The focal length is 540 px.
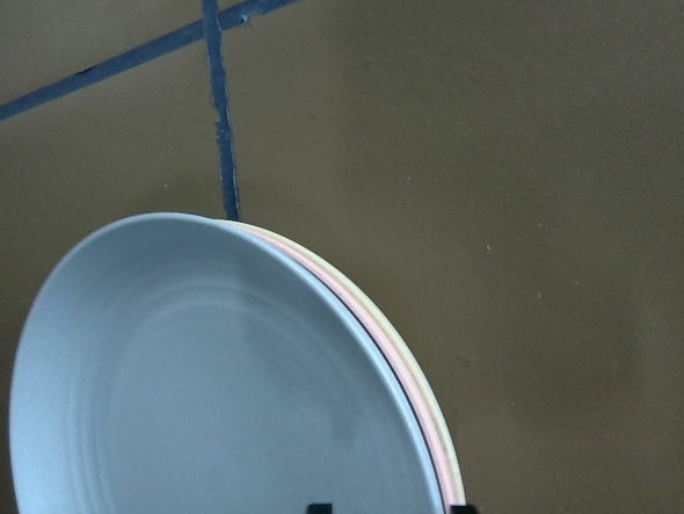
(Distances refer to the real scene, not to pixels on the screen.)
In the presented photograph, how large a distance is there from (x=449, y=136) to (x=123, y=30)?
200 millimetres

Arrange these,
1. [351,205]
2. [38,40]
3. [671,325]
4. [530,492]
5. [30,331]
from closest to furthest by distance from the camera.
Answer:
1. [671,325]
2. [530,492]
3. [351,205]
4. [30,331]
5. [38,40]

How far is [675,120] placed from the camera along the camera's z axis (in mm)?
175

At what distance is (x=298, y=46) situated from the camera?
0.24m

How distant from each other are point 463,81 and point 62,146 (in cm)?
24.6

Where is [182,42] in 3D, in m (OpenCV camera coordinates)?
(-0.082, -0.110, 0.273)

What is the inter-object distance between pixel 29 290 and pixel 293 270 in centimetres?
22.7

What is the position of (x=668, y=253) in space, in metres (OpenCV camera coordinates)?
(0.108, -0.001, 0.177)

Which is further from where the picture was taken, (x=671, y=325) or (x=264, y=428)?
(x=264, y=428)

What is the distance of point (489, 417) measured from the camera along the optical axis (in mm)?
204

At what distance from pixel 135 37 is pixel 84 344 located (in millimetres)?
166

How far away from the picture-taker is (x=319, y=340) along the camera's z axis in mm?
216

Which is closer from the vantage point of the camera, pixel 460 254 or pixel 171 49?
pixel 460 254

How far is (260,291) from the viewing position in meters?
0.23

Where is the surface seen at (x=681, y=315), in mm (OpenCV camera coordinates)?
(112, 19, 176)

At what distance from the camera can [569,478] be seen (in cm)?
19.3

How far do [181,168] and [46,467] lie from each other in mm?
170

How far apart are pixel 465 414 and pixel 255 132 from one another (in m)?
0.16

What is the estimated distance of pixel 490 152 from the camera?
0.20 m

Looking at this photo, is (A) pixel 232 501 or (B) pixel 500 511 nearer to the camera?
(B) pixel 500 511

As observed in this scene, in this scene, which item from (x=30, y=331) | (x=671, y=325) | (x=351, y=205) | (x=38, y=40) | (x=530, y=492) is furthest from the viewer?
(x=38, y=40)

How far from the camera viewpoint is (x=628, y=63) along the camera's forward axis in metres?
0.18

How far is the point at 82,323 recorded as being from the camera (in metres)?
0.27
